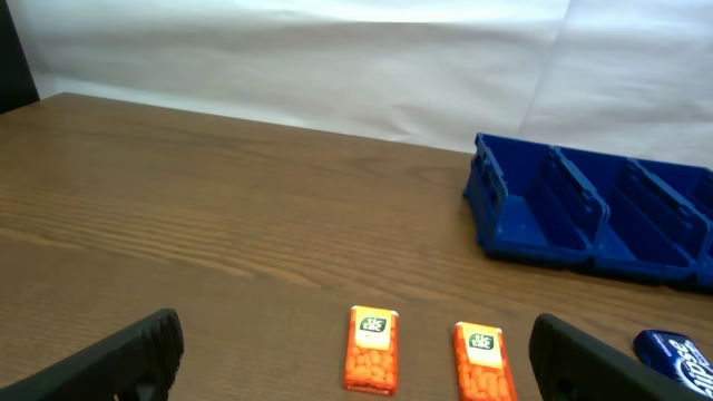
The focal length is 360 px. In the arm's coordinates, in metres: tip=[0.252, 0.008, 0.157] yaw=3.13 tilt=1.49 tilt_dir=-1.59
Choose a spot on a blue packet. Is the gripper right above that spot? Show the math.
Blue packet: pixel (664, 349)
Going straight down, the gripper lands: below the image
Gap right in the image: about 0.256 m
Gap up in the image: about 0.129 m
Image right, in the arm's axes = (cos(yaw), sin(yaw)) = (cos(3.13), sin(3.13)) = (-1.000, 0.012)
Image up, in the arm's axes = (-sin(yaw), cos(yaw)) = (-0.012, -1.000)
Move = gap right * image right + gap up * image up = 0.256 * (-1.000, 0.012) + 0.129 * (-0.012, -1.000) = (-0.258, -0.126) m
New position = tip + move = (0.252, 0.008) + (-0.258, -0.126) = (-0.006, -0.118) m
Distance to move = sqrt((-0.258)^2 + (-0.126)^2) = 0.287 m
Lined up (within 0.02 m)? 0.287 >= 0.02, so no
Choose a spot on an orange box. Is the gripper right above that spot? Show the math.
Orange box: pixel (372, 349)
Going straight down, the gripper lands: below the image
Gap right in the image: about 0.029 m
Gap up in the image: about 0.105 m
Image right, in the arm's axes = (cos(yaw), sin(yaw)) = (cos(3.13), sin(3.13)) = (-1.000, 0.012)
Image up, in the arm's axes = (-sin(yaw), cos(yaw)) = (-0.012, -1.000)
Move = gap right * image right + gap up * image up = 0.029 * (-1.000, 0.012) + 0.105 * (-0.012, -1.000) = (-0.030, -0.105) m
New position = tip + move = (0.252, 0.008) + (-0.030, -0.105) = (0.222, -0.097) m
Distance to move = sqrt((-0.030)^2 + (-0.105)^2) = 0.109 m
Lined up (within 0.02 m)? 0.109 >= 0.02, so no
